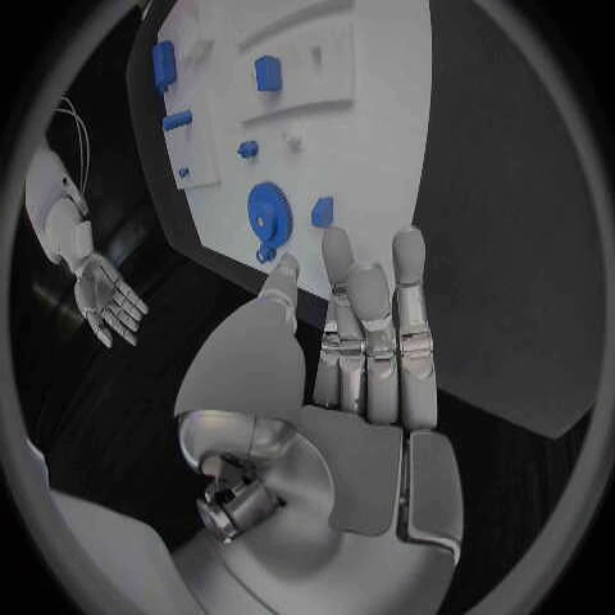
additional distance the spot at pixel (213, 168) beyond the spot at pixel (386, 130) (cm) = 8.7
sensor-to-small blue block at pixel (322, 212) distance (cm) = 12.6
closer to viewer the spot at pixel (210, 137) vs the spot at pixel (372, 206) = spot at pixel (372, 206)
